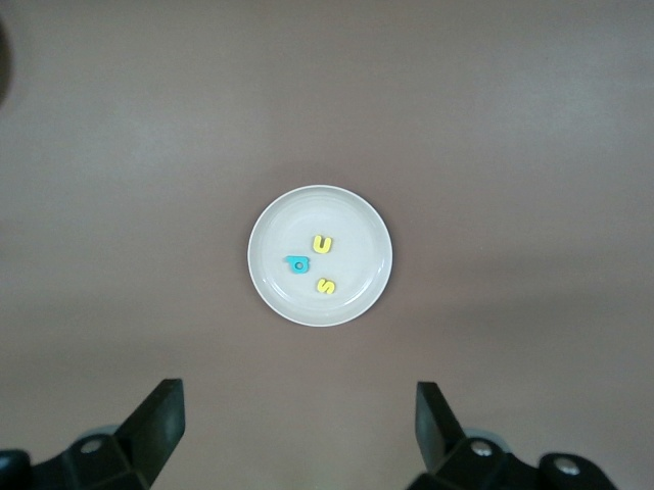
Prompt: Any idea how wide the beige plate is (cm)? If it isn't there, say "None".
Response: 20.0 centimetres.

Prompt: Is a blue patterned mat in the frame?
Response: No.

